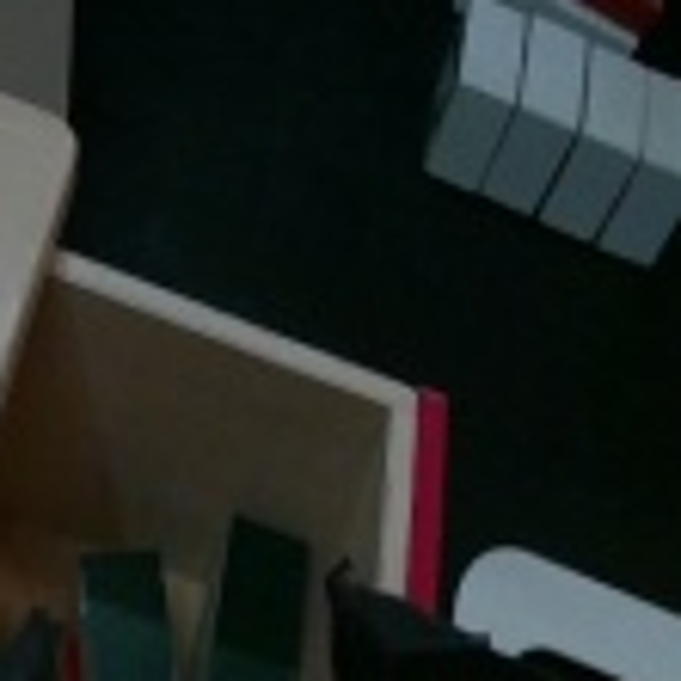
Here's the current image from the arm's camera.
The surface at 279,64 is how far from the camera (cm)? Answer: Approximately 38.6 cm.
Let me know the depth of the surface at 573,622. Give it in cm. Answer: Approximately 27.6 cm.
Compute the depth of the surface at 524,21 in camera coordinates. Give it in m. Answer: Approximately 0.381 m.
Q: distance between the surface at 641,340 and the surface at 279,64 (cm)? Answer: Approximately 15.6 cm.
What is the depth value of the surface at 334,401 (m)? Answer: Approximately 0.208 m.
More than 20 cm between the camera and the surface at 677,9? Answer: Yes.
